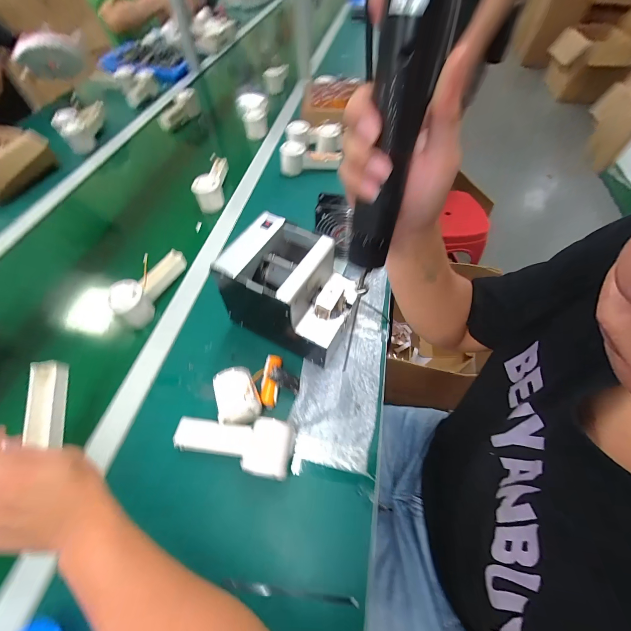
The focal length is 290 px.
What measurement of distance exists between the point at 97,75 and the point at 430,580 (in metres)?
1.633

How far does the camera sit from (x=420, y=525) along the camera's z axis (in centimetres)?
43.0

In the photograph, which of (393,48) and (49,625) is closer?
(393,48)

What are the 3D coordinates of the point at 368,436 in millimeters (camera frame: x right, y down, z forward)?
(74, 169, 402)

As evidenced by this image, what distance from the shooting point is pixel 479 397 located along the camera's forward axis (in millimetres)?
363

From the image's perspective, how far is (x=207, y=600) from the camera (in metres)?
0.237

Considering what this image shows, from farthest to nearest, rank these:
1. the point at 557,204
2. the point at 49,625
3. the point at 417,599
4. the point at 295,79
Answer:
the point at 557,204 > the point at 295,79 > the point at 417,599 > the point at 49,625

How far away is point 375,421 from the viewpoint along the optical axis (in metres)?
0.416

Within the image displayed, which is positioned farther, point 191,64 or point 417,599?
point 191,64

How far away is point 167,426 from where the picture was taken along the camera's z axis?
16.10 inches

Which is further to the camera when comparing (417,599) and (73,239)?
(73,239)

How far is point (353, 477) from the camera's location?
0.378 metres

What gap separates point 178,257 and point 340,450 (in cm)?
44.1

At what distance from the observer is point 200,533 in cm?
35.0

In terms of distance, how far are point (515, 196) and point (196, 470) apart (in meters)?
2.192

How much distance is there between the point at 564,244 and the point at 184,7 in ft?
7.488

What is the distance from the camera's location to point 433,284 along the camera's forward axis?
1.006 feet

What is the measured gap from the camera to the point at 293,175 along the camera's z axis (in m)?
0.745

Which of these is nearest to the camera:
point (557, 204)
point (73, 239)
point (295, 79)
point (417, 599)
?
point (417, 599)

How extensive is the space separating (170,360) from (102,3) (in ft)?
5.954

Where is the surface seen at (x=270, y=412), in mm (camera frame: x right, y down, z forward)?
(-66, 140, 416)

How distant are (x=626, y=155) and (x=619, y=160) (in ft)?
0.105

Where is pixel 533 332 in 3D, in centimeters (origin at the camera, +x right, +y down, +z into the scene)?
(22.1, 1.7, 29.2)
